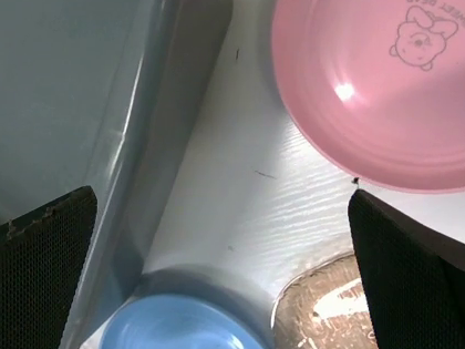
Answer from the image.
In the frame, is the pink plate at (429, 22) to the right or to the left of the plastic bin at (52, 16)? -> right
If the gripper travels 0.2 m the way it's pointing, do its fingertips pass the point level with the plastic bin at (52, 16)? -> No
After the gripper moves 0.1 m in its pointing direction, are the fingertips beyond the point level with the pink plate at (429, 22)? -> No
